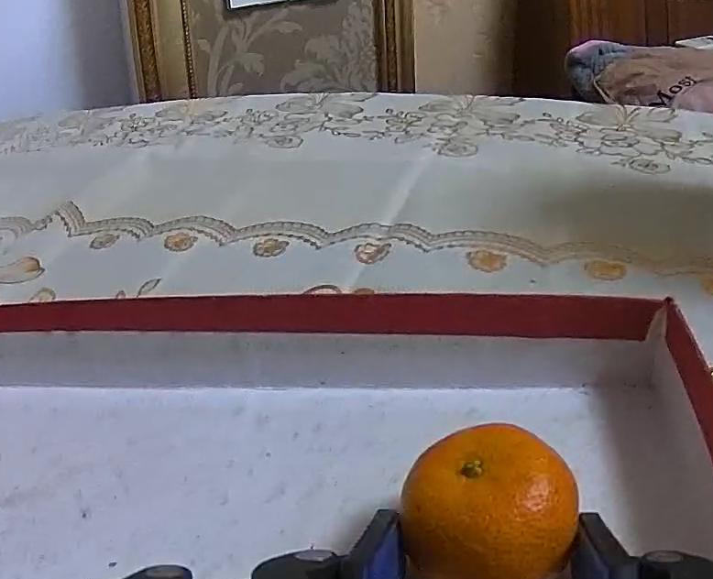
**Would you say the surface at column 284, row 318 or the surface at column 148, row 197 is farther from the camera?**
the surface at column 148, row 197

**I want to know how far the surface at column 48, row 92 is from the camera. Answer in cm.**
about 88.3 cm

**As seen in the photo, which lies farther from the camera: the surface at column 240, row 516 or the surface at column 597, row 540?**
the surface at column 240, row 516

